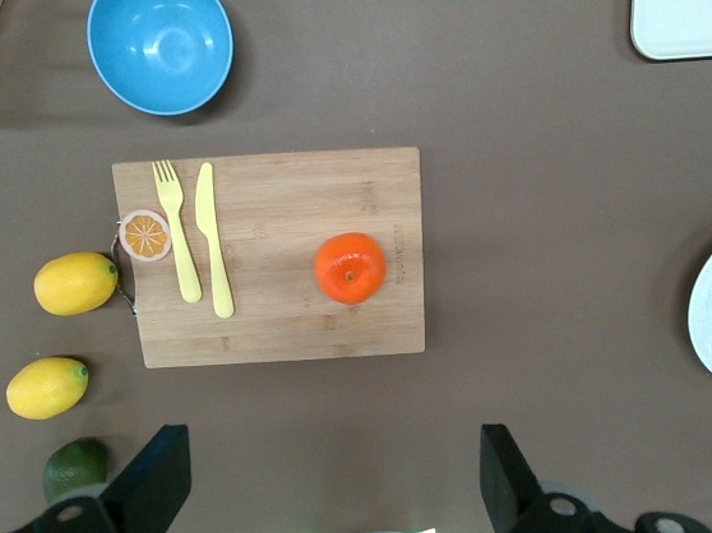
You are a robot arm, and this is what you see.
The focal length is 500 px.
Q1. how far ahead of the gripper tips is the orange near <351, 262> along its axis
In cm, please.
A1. Approx. 33.7 cm.

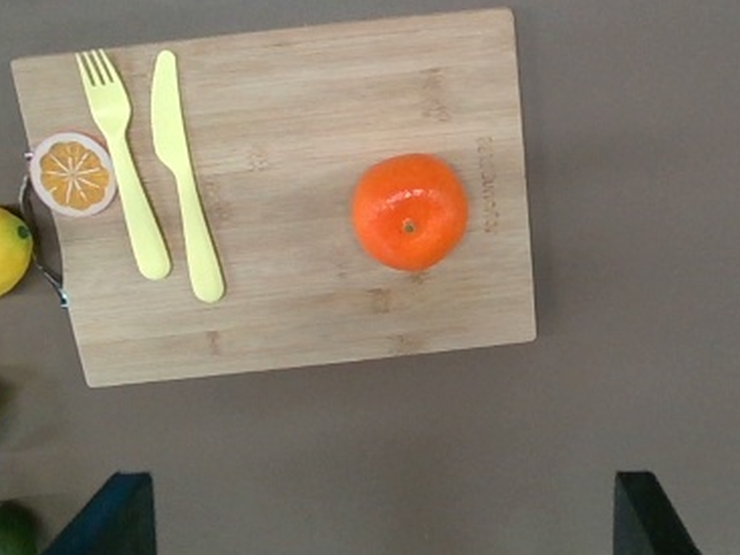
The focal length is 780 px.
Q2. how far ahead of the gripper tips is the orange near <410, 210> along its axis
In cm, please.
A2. Approx. 32.2 cm.

